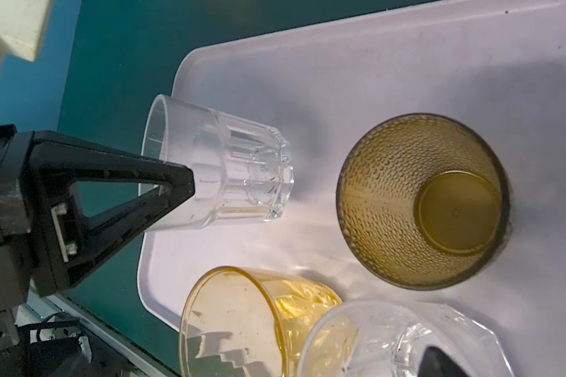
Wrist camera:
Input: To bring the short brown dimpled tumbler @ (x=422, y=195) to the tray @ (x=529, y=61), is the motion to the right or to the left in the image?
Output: Right.
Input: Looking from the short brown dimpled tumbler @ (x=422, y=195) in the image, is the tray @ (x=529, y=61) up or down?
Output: Up.
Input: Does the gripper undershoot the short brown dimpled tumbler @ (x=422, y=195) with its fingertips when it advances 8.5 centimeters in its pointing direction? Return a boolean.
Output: True
